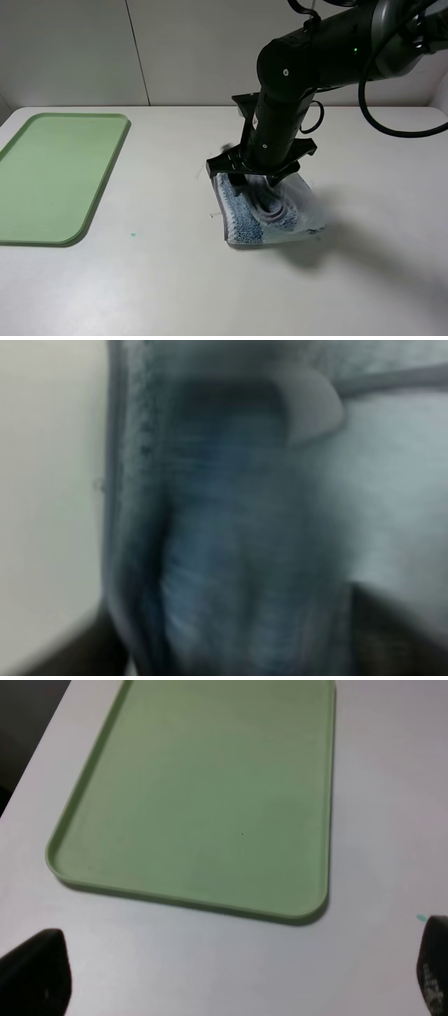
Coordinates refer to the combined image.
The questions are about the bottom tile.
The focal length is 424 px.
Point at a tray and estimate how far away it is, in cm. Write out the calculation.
Position in the image: (210, 798)
Opposite edges: (73, 793), (331, 802)
Apparent size = √((331 - 73)² + (802 - 793)²) = 258 px
Physical size ≈ 27.2 cm
Distance = focal length × physical size / apparent size = 424 × 27.2 / 258 = 44.7 cm
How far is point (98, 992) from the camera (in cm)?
34.3
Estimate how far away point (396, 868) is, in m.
0.420
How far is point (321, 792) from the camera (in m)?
0.467
